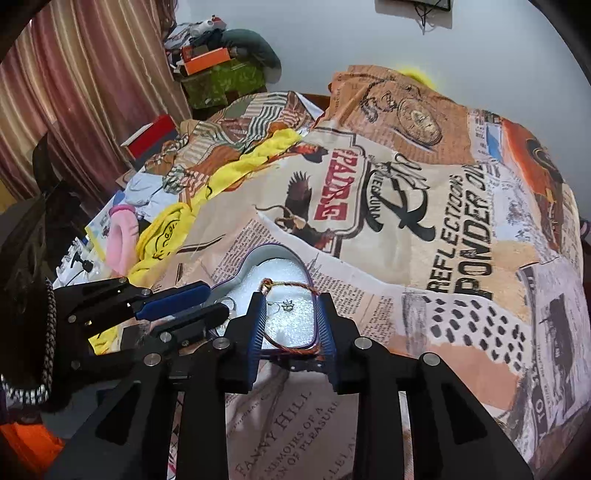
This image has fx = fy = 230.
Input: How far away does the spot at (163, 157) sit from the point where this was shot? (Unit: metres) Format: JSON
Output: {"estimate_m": 0.714}
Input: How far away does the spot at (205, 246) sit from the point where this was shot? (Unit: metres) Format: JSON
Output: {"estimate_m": 0.279}
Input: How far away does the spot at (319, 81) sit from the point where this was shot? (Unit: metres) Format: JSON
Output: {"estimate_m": 1.222}
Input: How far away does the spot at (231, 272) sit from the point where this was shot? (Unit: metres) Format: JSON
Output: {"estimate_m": 0.234}
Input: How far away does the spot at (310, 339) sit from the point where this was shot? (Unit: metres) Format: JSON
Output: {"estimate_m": 0.156}
